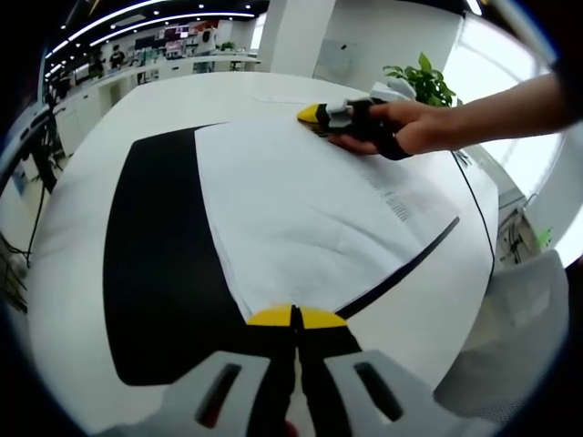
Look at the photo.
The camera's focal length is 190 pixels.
**Depth comparison between the surface at (260,116) and the surface at (282,77): which is farther?**
The surface at (282,77)

**Please tell me whether the surface at (392,166) or the surface at (449,240) is farther from the camera.**
The surface at (392,166)

**If I drew a straight line from the surface at (449,240) to the surface at (317,56), how long would it be? (in metres)**
3.228m

**distance camera the surface at (158,208)
(in metres)**
0.150m

**Which one is less deep in the scene, the surface at (317,56) or the surface at (186,75)?**
The surface at (186,75)

**How much is the distance from the surface at (158,208) to the surface at (260,116)? (in metres)**
0.260m

